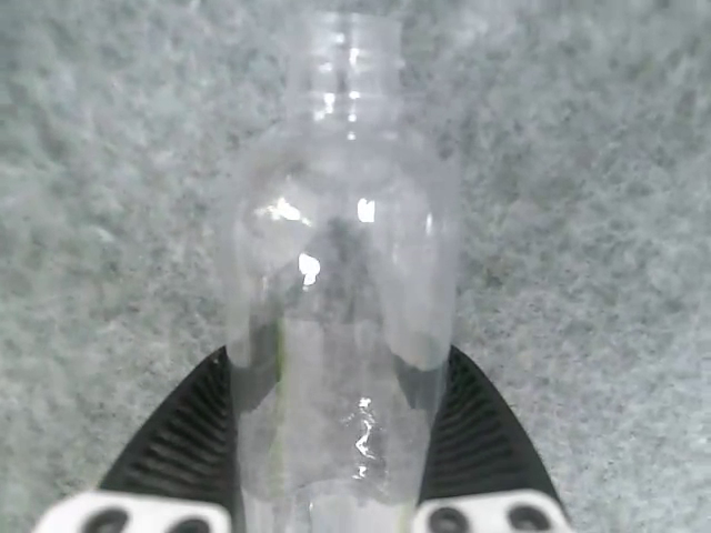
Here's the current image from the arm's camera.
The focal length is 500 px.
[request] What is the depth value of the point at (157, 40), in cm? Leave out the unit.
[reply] 9.1
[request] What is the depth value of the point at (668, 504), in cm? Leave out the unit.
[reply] 13.7
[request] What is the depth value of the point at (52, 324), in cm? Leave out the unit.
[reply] 11.0
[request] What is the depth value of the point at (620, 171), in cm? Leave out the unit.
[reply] 10.1
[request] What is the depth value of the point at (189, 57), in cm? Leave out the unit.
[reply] 9.3
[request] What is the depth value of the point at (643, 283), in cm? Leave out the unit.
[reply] 11.1
